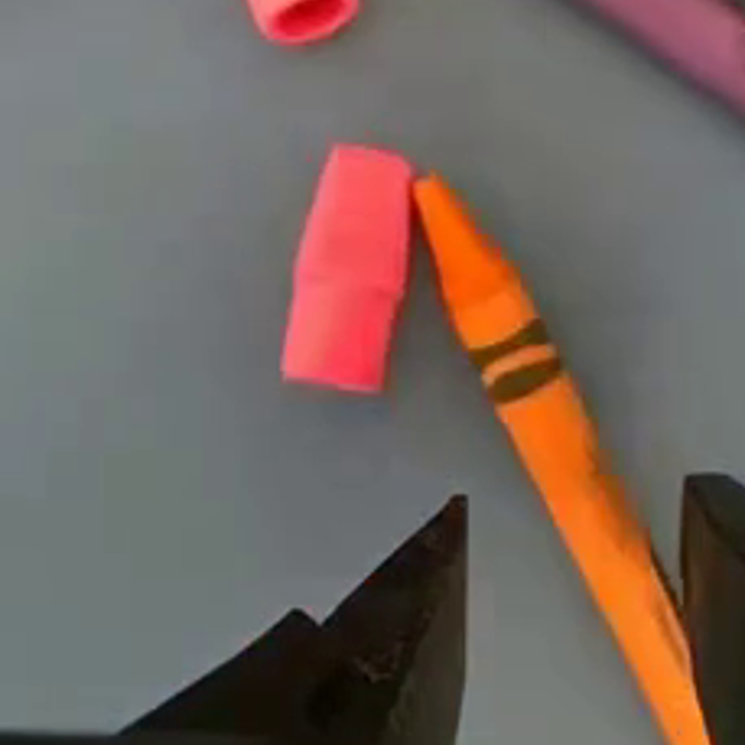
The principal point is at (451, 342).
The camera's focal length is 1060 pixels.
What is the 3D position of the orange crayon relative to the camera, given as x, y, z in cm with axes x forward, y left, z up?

(11.0, -1.1, -1.1)

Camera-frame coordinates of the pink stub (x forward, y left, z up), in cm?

(10.3, 1.0, 0.7)

